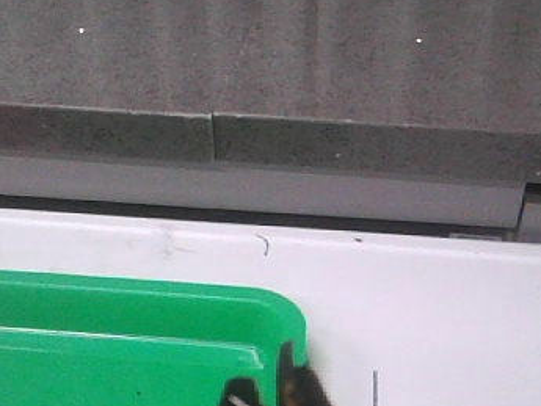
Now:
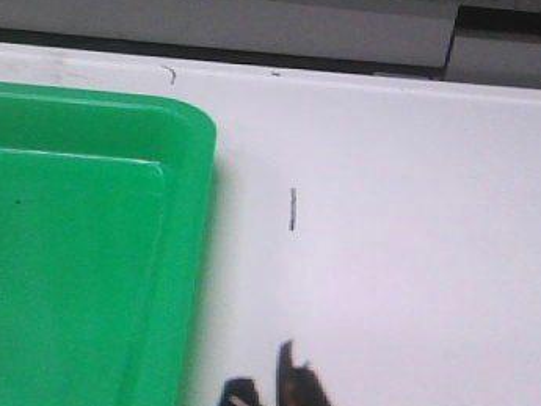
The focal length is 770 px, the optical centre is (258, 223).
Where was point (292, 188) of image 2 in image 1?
[374, 371]
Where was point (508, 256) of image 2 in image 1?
out of view
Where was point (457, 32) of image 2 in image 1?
[527, 199]
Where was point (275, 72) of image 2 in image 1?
[357, 238]
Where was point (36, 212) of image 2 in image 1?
[154, 403]
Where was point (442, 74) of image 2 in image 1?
[515, 233]
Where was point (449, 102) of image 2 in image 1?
[521, 268]
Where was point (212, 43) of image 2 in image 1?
[301, 211]
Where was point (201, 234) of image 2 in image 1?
out of view
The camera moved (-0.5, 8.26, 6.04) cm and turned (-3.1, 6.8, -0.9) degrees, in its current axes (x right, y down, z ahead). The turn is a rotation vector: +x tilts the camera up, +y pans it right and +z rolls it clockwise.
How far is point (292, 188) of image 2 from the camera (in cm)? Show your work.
Same point in image 1: (374, 371)
Lens distortion: small
Without the rotation = (374, 371) rotated by (3.1, -6.8, 0.9) degrees = (279, 328)
Shift in y = 328 - 188 = 140 px
Pixels from centre = 328 - 223 = 105 px
Depth = (focal length * move down - pixels from centre * move ahead) / shift = (770 * 8.26 - 105 * 6.04) / 140 = (6360.2 - 634.2) / 140 = 5726 / 140 = 40.9 cm
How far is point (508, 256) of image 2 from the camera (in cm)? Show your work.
Same point in image 1: out of view, so can't triangulate
Estimated depth ~ 37.6 cm
